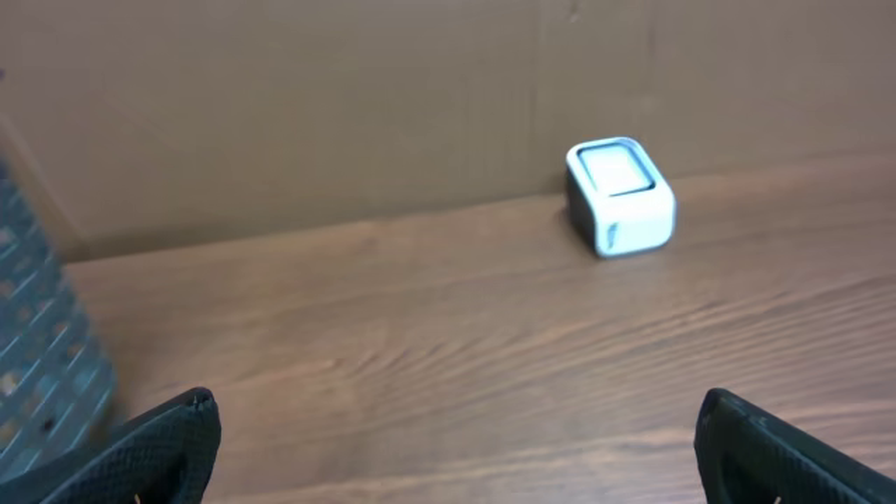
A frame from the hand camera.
The left/right gap between the gripper fingers and the slatted grey basket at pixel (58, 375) measures 26.8 centimetres to the left.
The forward distance from the fingertips along the gripper's pointing direction to the slatted grey basket is 16.8 centimetres.
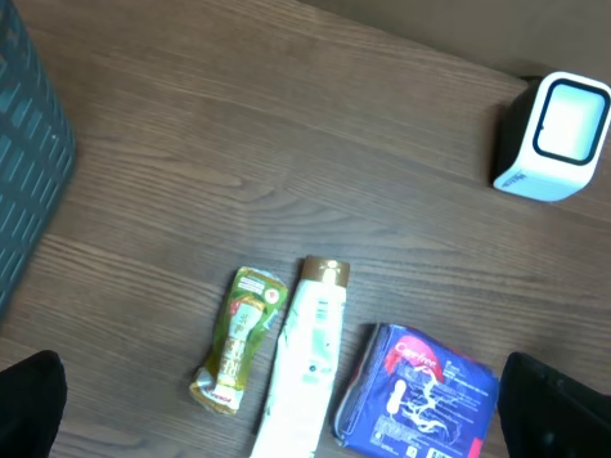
The left/right gap between the gripper fingers and the green packet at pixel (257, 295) measures 1.7 centimetres to the left.
The forward distance from the fingertips along the gripper's pointing direction to the green packet is 26.0 centimetres.
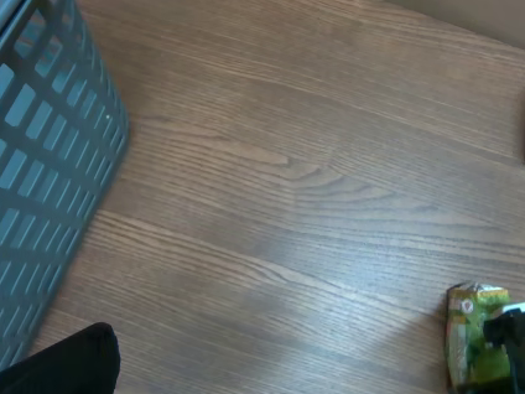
The left/right gap between the gripper fingers and the green packet measures 14.9 centimetres to the right.
The forward distance from the fingertips along the gripper's pointing direction to the grey slatted plastic basket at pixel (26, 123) is 17.8 centimetres.
